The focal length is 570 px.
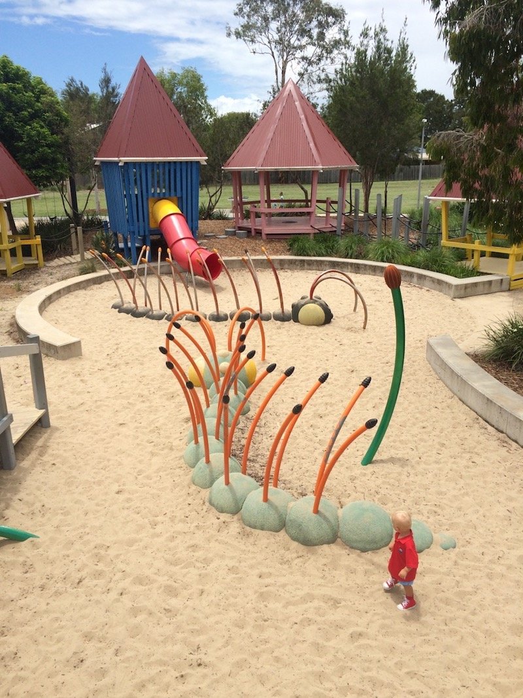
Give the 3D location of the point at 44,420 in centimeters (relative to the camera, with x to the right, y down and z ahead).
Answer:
(-240, 79, 629)

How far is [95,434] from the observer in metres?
6.20

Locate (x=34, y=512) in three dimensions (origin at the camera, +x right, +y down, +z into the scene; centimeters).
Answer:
(-192, 138, 483)

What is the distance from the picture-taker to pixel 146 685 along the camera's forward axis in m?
3.23

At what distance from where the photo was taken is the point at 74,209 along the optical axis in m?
21.1

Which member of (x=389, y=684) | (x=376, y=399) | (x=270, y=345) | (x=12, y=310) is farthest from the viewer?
(x=12, y=310)

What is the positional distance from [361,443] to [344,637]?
8.79 feet

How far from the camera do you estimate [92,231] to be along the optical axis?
19031 mm

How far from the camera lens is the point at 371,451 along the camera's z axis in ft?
18.4

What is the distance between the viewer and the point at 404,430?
6.34 metres

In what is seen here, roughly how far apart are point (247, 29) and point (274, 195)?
10622 mm

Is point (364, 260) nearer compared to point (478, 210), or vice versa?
point (478, 210)

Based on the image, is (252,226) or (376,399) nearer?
(376,399)

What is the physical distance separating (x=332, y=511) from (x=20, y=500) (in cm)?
270

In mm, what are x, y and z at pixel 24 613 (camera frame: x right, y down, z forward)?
(-1559, 1738, 3756)

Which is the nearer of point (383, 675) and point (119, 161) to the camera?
point (383, 675)

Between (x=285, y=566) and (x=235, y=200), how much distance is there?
16137mm

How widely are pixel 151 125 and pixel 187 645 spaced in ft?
47.0

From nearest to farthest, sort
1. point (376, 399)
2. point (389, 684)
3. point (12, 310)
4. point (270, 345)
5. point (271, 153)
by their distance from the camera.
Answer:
point (389, 684) → point (376, 399) → point (270, 345) → point (12, 310) → point (271, 153)

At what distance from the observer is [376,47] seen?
835 inches

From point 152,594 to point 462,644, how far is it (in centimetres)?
203

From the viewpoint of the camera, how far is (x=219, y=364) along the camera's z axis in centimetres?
733

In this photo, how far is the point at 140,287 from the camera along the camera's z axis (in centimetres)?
1307
